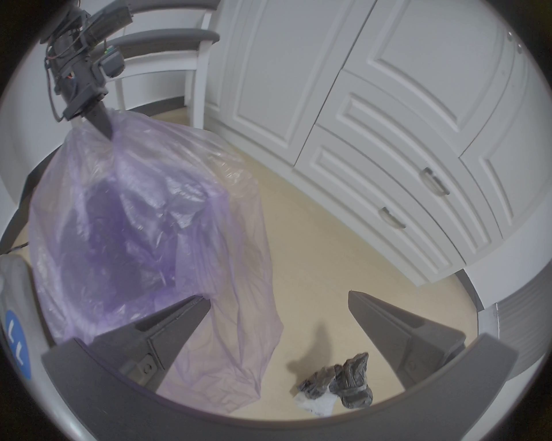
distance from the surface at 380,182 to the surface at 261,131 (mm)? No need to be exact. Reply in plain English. Estimated: 471 mm.
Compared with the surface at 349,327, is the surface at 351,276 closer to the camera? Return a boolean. false
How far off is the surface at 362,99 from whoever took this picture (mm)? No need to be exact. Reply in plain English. About 295 mm from the camera.
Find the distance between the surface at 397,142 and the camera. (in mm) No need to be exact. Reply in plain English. About 307 mm from the camera.
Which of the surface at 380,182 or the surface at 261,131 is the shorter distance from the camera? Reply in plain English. the surface at 380,182
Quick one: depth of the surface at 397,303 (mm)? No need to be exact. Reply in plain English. The surface at 397,303 sits about 434 mm away.
